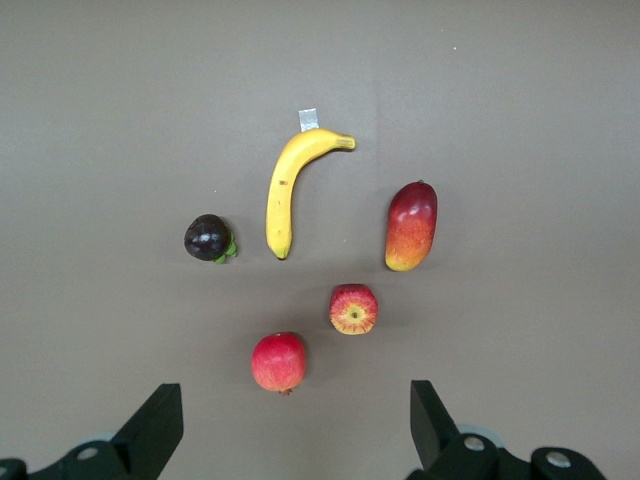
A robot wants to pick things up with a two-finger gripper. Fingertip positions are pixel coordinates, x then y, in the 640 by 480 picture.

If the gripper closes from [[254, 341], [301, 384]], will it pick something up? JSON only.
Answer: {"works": true}

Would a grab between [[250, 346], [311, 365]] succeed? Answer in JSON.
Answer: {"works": true}

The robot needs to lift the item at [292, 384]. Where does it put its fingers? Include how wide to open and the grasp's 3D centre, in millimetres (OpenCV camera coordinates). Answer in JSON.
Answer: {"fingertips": [[247, 352], [310, 369]], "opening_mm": 90, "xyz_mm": [-61, 163, 539]}

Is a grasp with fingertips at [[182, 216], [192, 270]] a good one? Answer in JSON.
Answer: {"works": false, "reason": "slips"}

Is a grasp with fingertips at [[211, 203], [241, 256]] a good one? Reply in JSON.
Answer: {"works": false, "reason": "slips"}

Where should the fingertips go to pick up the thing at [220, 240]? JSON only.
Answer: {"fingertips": [[198, 209], [225, 263]]}

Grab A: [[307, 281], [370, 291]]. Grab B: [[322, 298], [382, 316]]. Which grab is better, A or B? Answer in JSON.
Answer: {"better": "B", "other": "finger_hits_object"}

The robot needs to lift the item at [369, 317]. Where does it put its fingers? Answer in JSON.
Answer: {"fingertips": [[322, 312], [384, 301]]}

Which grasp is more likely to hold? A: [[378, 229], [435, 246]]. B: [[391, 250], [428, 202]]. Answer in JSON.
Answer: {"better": "A", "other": "too_narrow"}

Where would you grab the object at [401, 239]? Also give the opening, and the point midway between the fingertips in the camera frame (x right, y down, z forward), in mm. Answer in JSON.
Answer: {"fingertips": [[379, 224], [439, 229]], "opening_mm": 81, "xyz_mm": [116, -24, 521]}

